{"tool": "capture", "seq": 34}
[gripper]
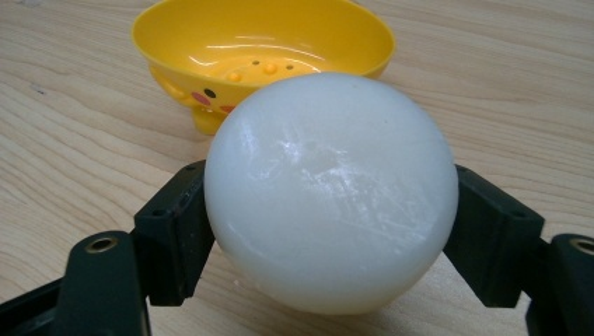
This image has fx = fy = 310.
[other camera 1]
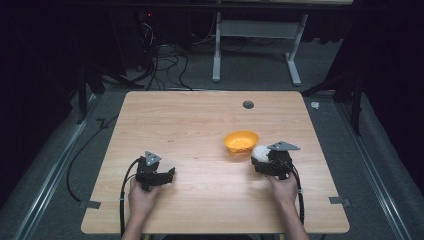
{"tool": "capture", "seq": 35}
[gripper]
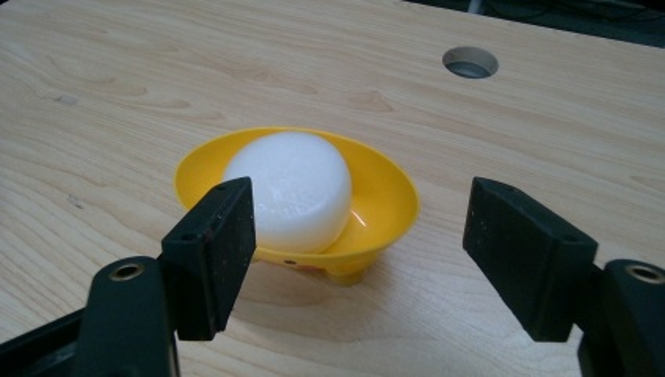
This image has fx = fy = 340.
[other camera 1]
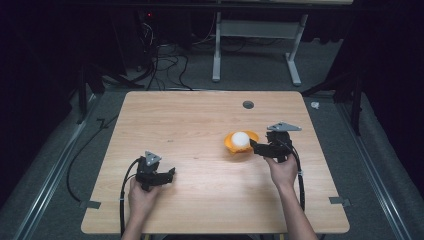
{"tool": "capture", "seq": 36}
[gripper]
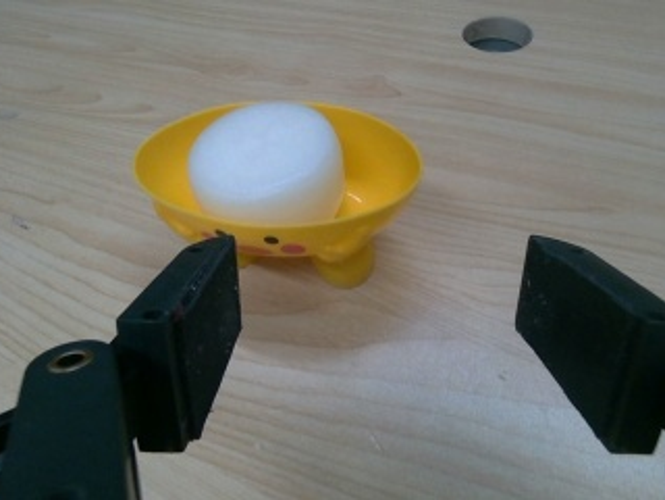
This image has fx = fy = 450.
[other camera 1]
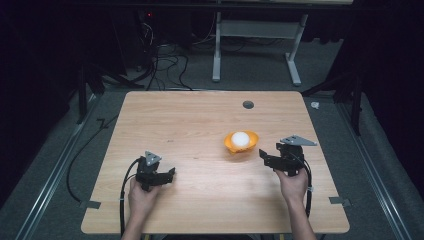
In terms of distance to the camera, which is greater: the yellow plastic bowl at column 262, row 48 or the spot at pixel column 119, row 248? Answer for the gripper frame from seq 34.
The yellow plastic bowl at column 262, row 48.

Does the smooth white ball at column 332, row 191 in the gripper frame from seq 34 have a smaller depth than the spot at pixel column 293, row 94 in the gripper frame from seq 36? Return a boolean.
True

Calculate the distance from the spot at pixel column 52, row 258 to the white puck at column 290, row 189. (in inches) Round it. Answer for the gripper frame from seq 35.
Roughly 7 inches.

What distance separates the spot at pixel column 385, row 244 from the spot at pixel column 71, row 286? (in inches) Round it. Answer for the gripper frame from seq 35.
Roughly 8 inches.

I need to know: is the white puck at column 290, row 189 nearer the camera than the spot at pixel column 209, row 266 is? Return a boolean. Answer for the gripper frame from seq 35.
False

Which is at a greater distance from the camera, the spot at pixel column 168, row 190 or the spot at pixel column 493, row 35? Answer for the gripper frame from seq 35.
The spot at pixel column 493, row 35.

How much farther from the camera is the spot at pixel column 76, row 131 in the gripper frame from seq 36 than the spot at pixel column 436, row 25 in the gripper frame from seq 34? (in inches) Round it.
3 inches.

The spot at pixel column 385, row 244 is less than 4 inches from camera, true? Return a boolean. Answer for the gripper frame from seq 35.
False

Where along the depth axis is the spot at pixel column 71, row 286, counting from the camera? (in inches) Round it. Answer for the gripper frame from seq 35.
Roughly 8 inches.

